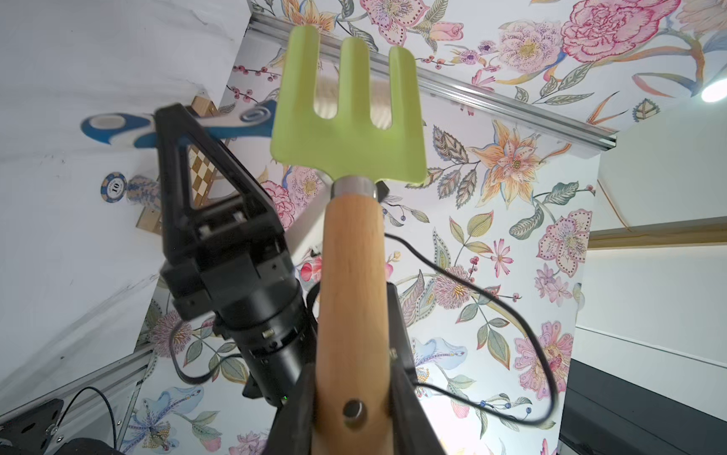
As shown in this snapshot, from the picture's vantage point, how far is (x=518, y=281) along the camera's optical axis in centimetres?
71.7

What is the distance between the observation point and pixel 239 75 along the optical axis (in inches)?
26.83

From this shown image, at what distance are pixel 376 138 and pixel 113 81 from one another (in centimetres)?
40.4

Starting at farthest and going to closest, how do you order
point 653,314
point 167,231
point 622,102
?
point 653,314
point 622,102
point 167,231

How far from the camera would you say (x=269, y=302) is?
18.6 cm

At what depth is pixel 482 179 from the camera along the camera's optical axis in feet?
2.406

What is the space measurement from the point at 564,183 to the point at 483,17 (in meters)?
0.451

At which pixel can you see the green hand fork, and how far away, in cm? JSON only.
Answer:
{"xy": [347, 137], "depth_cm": 11.1}

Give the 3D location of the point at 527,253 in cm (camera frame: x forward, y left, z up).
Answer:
(72.7, -40.9, -6.0)

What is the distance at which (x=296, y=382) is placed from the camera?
0.276 feet

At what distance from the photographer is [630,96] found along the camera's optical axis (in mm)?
634

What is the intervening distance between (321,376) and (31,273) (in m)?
0.418

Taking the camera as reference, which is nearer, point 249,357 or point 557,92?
point 249,357

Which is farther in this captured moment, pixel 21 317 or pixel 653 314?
pixel 653 314

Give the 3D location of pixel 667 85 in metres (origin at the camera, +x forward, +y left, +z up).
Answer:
(0.586, -0.606, 0.266)

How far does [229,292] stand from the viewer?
15.1 cm

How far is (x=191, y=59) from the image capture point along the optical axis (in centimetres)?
46.0

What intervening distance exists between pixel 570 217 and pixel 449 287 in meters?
0.365
